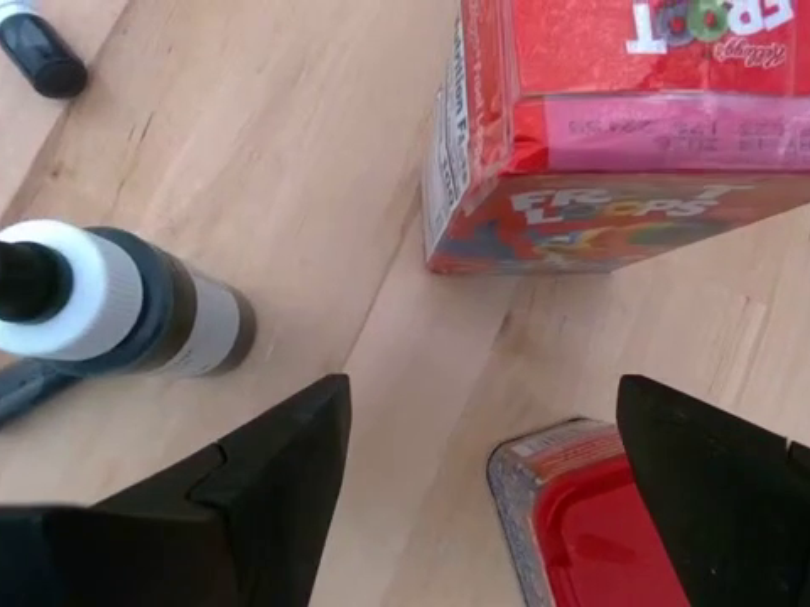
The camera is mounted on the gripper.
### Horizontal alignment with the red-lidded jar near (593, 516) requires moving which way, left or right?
right

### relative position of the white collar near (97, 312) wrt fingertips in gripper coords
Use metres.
left: 0.08, up: 0.02, forward: 0.00

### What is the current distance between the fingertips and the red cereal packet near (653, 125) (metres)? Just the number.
0.06

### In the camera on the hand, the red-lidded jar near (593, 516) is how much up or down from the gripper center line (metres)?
down: 0.03

